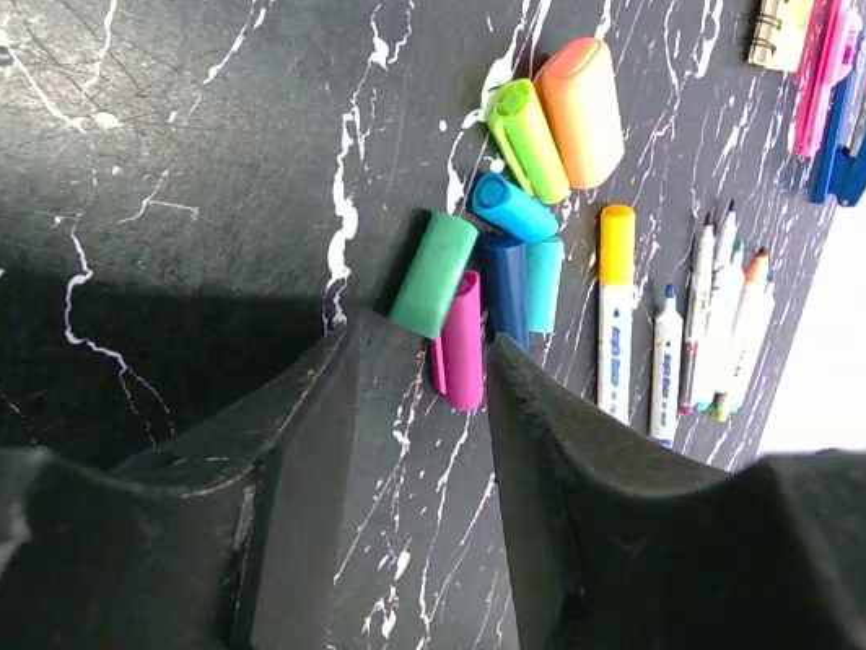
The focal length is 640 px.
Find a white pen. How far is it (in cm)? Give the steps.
Position in the image: (710, 372)
Opposite edges: (704, 409), (735, 241)
Size in pixels = sqrt((735 - 704)^2 + (409 - 241)^2) = 171 px
True size ≈ 11.0 cm
Distance from the camera = focal length * true size / size in pixels = 640 * 11.0 / 171 = 41.2 cm
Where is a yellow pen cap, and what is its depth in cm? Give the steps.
Position in the image: (617, 217)
Opposite edges: (616, 206), (616, 284)
Size in pixels = 284 - 206 = 78 px
True size ≈ 3.1 cm
Distance from the camera = focal length * true size / size in pixels = 640 * 3.1 / 78 = 25.4 cm
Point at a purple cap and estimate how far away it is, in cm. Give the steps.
Position in the image: (458, 347)
Opposite edges: (432, 340), (481, 340)
Size in pixels = 481 - 432 = 49 px
True size ≈ 1.4 cm
Distance from the camera = focal length * true size / size in pixels = 640 * 1.4 / 49 = 18.3 cm
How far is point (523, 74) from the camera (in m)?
0.178
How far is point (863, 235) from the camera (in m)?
0.713
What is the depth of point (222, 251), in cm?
11.9
